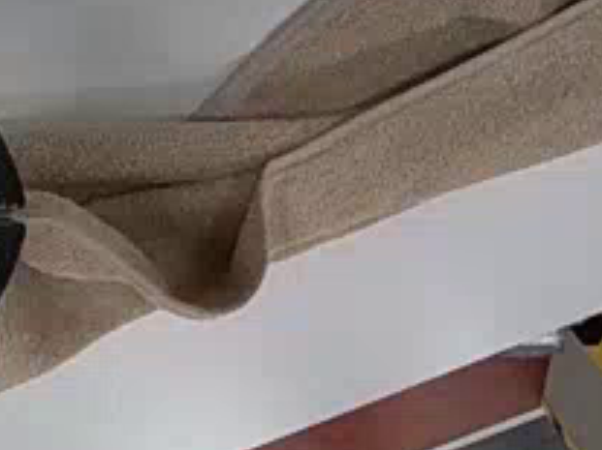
From the viewpoint of this photo, the spot at (245, 123) is 279 mm away.
The distance between the lens and the spot at (478, 59) is 299 mm.
Looking through the camera, the spot at (79, 190) is about 275 mm away.
Depth comparison of the spot at (405, 120) and the spot at (42, 82): the farther is the spot at (405, 120).
